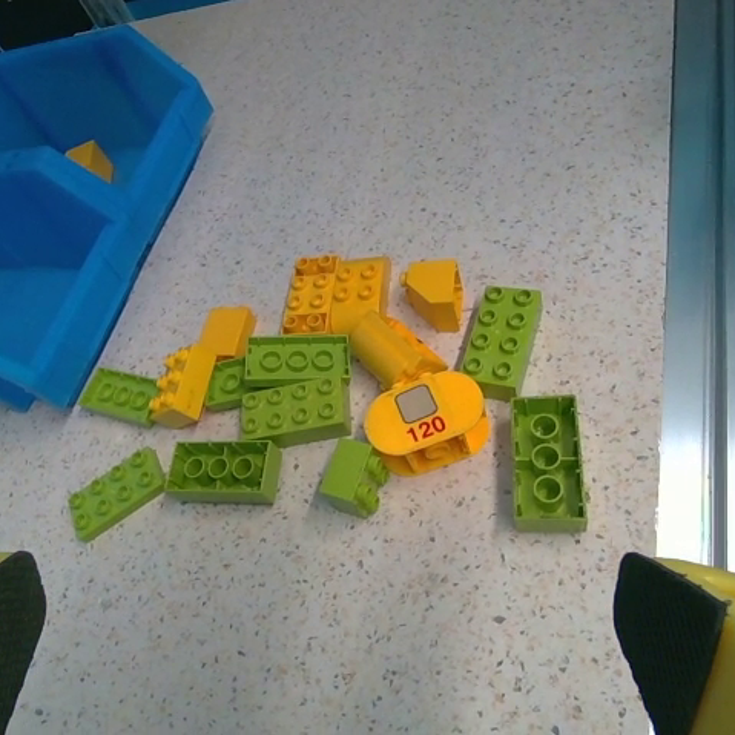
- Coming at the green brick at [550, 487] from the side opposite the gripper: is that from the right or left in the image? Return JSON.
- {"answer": "right"}
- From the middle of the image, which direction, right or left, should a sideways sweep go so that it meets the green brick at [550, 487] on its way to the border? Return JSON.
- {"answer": "right"}
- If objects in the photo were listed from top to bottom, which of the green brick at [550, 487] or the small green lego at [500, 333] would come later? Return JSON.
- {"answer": "the green brick"}
